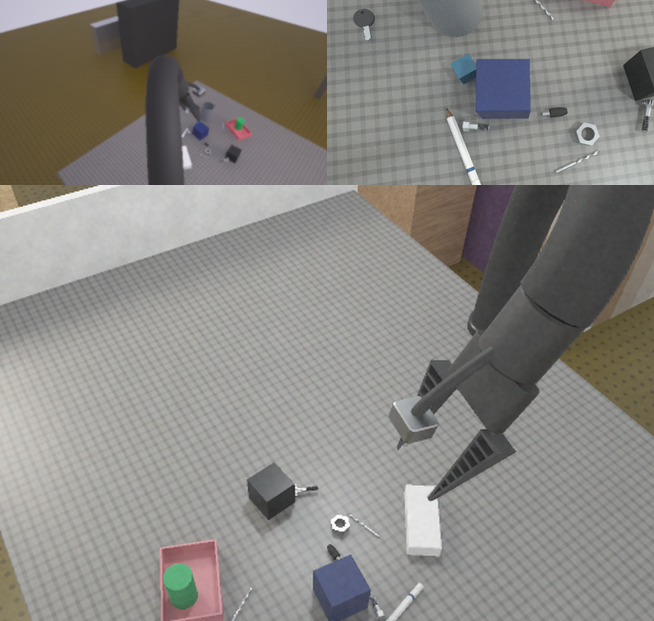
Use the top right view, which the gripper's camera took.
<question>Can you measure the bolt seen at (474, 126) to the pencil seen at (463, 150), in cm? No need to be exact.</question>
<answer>3 centimetres.</answer>
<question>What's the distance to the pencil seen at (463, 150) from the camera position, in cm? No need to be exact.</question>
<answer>31 centimetres.</answer>
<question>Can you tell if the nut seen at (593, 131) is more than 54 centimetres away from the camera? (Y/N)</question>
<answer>N.</answer>
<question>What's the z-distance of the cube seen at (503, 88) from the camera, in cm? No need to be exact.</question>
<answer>28 centimetres.</answer>
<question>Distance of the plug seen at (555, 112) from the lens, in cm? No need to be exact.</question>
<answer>31 centimetres.</answer>
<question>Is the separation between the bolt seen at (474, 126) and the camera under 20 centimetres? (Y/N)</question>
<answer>N.</answer>
